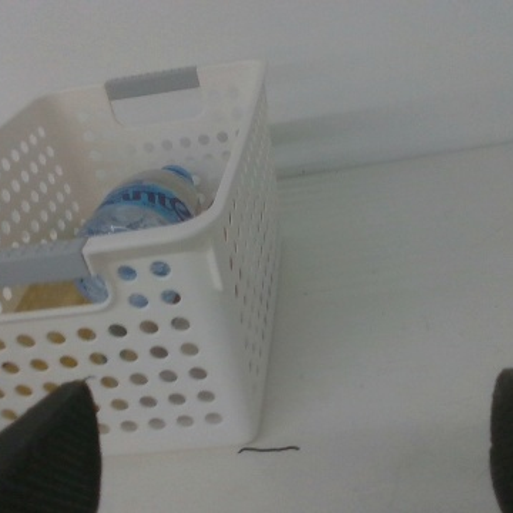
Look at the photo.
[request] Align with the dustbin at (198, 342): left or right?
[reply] The answer is left.
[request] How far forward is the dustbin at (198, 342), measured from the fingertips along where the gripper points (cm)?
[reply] It's 14.7 cm.
